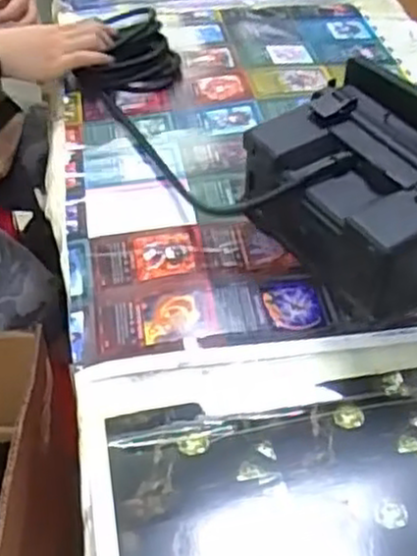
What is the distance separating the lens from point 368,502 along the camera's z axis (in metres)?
0.444

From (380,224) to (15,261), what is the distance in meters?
0.495

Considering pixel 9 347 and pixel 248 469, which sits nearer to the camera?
pixel 248 469

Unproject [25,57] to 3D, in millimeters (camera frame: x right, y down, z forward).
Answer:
(-189, -226, 769)

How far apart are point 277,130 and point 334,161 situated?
0.174 feet

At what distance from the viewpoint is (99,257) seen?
0.605 metres

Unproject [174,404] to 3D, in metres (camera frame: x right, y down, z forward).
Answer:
(-0.023, 0.084, 0.504)

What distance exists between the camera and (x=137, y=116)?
771mm

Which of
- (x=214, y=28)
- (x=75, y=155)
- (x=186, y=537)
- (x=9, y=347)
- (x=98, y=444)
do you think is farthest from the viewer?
(x=214, y=28)

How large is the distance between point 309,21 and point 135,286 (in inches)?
19.86

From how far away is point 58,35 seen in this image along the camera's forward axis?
781 millimetres

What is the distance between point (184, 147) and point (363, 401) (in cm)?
33.2

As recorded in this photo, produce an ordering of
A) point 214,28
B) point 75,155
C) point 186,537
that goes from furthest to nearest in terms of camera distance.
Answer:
point 214,28 → point 75,155 → point 186,537

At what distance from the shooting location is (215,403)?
50.4 centimetres

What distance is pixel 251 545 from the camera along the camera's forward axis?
42.5 cm

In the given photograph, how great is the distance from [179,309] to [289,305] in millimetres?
84

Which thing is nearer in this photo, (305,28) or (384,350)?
(384,350)

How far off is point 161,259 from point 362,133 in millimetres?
180

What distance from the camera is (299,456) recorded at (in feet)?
1.543

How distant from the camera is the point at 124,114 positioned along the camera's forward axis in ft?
2.477

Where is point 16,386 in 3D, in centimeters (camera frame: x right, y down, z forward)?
(-20.3, 11.4, 79.1)

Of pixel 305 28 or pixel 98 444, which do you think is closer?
pixel 98 444

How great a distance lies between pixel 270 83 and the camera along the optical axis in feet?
2.573
